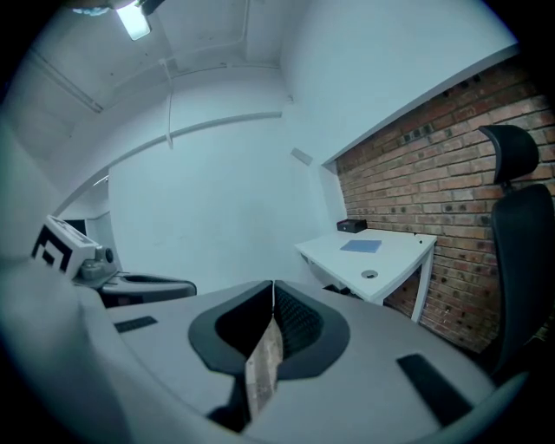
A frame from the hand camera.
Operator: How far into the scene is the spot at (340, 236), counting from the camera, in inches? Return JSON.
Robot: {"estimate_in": 40.1}
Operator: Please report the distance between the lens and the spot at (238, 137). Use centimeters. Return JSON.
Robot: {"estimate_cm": 120.6}
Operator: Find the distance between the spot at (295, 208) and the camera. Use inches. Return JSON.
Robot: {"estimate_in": 51.6}
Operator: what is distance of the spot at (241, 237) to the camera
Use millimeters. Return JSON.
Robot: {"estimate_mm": 1224}
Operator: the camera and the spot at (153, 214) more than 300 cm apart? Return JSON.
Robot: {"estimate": false}
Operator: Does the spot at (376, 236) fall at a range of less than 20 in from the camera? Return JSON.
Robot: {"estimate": false}
